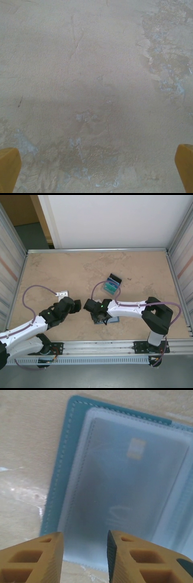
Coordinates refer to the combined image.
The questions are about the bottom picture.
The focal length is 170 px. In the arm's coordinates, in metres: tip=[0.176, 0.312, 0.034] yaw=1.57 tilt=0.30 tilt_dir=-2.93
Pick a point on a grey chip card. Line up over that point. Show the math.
Grey chip card: pixel (130, 483)
Where the gripper would land: (88, 527)
Gap right in the image ≈ 0.024 m
Gap up in the image ≈ 0.028 m
Image right, in the arm's axes = (cos(yaw), sin(yaw)) = (cos(1.57), sin(1.57)) = (0.001, 1.000)
Image up, in the arm's axes = (-sin(yaw), cos(yaw)) = (-1.000, 0.001)
Move = gap right × image right + gap up × image up = 0.024 × (0.001, 1.000) + 0.028 × (-1.000, 0.001) = (-0.028, 0.024) m
Goal = tip + move = (0.176, 0.312) + (-0.028, 0.024) = (0.148, 0.336) m
Distance to move = √((-0.028)² + 0.024²) = 0.037 m
Lined up before moving (within 0.02 m)? 0.037 ≥ 0.02, so no
